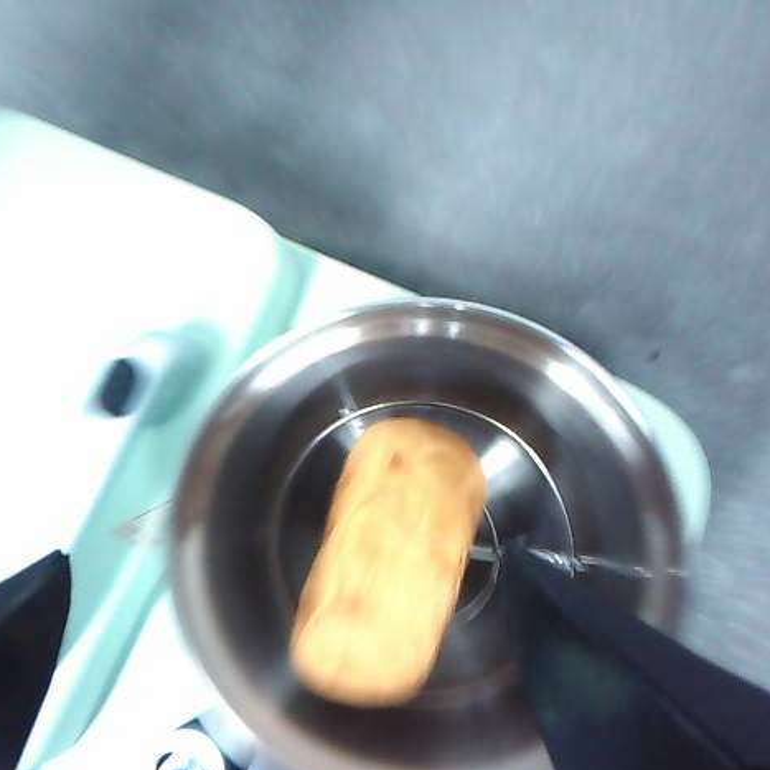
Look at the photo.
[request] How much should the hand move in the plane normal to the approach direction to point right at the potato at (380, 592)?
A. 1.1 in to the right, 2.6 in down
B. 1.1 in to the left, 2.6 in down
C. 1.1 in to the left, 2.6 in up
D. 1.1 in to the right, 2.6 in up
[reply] A
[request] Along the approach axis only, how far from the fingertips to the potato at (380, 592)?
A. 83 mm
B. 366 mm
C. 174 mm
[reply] A
